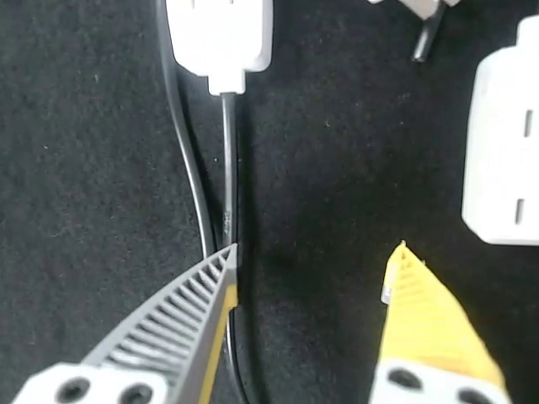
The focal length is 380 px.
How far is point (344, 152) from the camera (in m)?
0.122
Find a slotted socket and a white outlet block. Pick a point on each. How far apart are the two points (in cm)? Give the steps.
Slotted socket: pixel (505, 152), depth ≈ 10.0 cm
White outlet block: pixel (221, 33), depth ≈ 11.1 cm
Difference across the image ≈ 8.4 cm
Depth difference = 11.1 - 10.0 = 1.1 cm
Distance = √(difference across the image² + depth difference²) = √(8.4² + 1.1²) = 8.5 cm
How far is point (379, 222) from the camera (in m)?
0.122
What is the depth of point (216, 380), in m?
0.139
